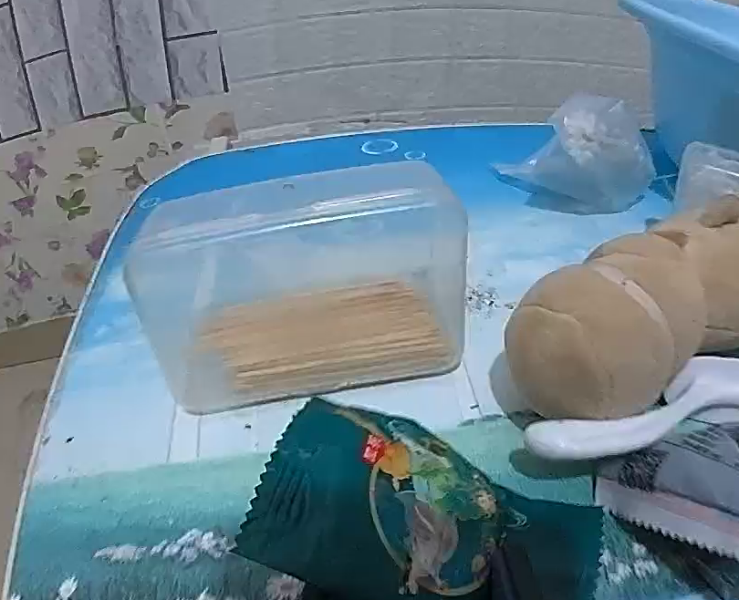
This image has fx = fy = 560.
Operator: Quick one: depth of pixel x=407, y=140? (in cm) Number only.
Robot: 31.3
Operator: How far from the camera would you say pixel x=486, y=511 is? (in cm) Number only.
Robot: 10.4
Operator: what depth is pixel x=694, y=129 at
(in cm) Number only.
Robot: 23.8
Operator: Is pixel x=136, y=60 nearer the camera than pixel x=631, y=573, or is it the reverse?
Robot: pixel x=631, y=573
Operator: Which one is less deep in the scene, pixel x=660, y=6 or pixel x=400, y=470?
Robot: pixel x=400, y=470
